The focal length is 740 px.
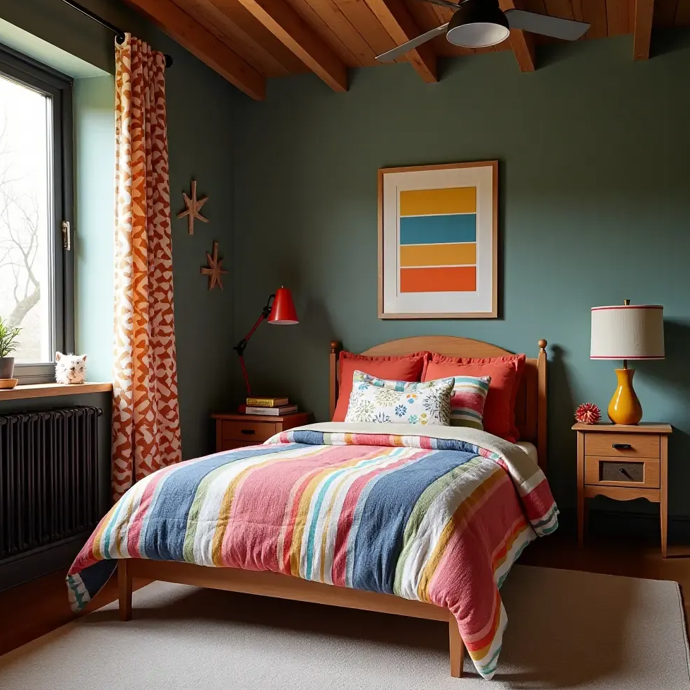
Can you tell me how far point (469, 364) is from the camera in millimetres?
4021

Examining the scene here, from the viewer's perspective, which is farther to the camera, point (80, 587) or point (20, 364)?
point (20, 364)

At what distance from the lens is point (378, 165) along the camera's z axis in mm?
4451

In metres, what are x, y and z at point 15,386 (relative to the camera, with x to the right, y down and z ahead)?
(-1.43, 0.18, 3.19)

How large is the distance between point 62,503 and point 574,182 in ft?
10.2

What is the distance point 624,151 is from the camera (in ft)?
13.1

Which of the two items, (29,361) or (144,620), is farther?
(29,361)

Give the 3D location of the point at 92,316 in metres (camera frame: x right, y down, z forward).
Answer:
(-1.26, -0.14, 3.66)

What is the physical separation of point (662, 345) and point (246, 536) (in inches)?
92.0

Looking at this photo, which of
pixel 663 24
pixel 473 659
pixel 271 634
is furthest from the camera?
pixel 663 24

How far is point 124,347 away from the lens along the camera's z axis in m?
3.50

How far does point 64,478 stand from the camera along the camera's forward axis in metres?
3.26

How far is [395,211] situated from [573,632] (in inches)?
103

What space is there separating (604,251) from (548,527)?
67.2 inches

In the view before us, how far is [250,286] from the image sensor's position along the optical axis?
15.5 feet

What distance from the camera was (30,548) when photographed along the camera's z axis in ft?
10.2

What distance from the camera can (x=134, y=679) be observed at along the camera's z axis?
219 centimetres

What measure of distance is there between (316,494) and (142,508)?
656 mm

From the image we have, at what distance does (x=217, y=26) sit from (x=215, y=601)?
9.52ft

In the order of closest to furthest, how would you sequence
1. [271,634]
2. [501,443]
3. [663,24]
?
[271,634] → [501,443] → [663,24]

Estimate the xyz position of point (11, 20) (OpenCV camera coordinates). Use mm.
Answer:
(-1366, -1329, 3023)

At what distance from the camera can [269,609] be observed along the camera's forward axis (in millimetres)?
2780

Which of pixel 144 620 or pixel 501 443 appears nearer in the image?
pixel 144 620
